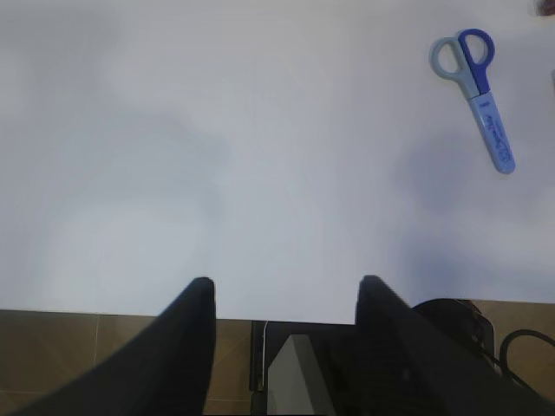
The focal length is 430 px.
Operator: Report the depth value at the spot at pixel (x=290, y=113). Tell me briefly.
Robot: 35 cm or so.
Operator: For the spot at pixel (x=264, y=41) and the spot at pixel (x=196, y=403), whose distance to the camera is larger? Tell me briefly.
Robot: The spot at pixel (x=264, y=41) is the more distant one.
Operator: How far off is the spot at pixel (x=449, y=143) from the spot at pixel (x=290, y=113)? Tell me briefly.
Robot: My estimate is 13 cm.
Operator: Need the farther of the spot at pixel (x=447, y=353) and the spot at pixel (x=167, y=262) from the camera. Tell me briefly.
Robot: the spot at pixel (x=167, y=262)
Operator: the spot at pixel (x=63, y=95) further than 84 cm from cam
Robot: no
